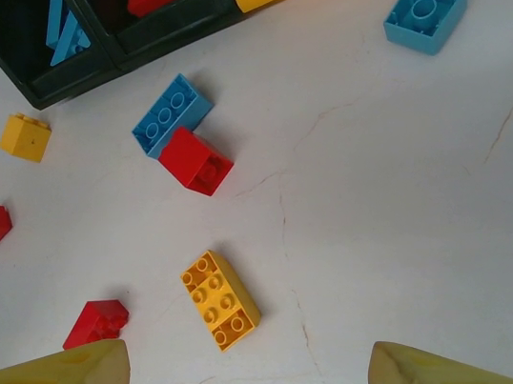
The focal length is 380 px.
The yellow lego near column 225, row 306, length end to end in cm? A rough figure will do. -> 6 cm.
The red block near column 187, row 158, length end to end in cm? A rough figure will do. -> 5 cm.
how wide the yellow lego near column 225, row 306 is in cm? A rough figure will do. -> 4 cm.
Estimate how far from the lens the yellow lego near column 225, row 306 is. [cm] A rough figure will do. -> 25 cm.
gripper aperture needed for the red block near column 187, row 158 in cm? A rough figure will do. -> 3 cm.
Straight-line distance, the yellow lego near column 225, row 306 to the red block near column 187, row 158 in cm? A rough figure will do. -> 11 cm.
